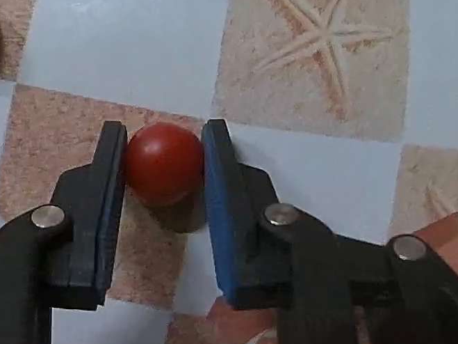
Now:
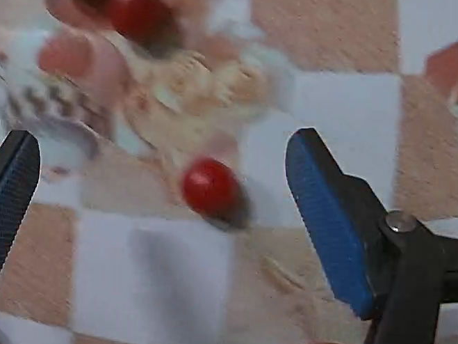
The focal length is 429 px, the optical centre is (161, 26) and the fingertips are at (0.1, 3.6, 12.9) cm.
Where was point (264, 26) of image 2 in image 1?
[6, 216]
